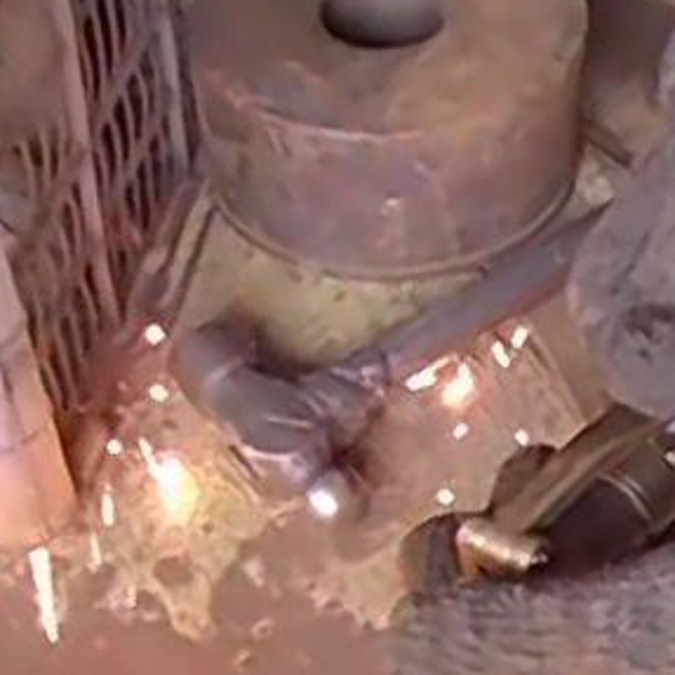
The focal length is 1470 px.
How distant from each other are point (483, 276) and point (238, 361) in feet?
0.389

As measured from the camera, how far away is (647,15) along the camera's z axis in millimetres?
722

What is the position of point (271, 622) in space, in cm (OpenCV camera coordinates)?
(-2.3, 9.8, 50.7)

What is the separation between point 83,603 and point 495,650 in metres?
0.254

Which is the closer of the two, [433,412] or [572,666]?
[572,666]

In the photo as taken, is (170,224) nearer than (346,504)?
No

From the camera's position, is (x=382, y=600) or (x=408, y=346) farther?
(x=408, y=346)

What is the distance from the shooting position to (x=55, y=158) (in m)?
0.507

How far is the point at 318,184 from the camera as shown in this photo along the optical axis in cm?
58.1

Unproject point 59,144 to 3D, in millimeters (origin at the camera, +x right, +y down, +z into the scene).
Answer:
(-96, -66, 507)

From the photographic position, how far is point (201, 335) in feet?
1.856

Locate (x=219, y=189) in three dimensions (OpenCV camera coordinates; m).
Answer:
(-0.052, -0.066, 0.651)

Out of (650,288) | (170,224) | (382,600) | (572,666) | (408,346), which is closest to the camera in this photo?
(572,666)

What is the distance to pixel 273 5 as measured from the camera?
1.998ft

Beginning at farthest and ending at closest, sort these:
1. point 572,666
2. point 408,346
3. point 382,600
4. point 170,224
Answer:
point 170,224, point 408,346, point 382,600, point 572,666

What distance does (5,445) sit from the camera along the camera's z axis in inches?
19.00

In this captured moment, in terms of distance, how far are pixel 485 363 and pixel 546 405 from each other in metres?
0.033

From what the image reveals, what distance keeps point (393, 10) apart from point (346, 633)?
27.3 cm

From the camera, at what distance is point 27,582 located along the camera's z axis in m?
0.519

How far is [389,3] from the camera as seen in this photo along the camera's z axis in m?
0.629

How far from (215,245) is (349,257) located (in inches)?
2.47

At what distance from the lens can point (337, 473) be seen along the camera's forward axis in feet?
1.705

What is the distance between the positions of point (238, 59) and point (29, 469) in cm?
18.9
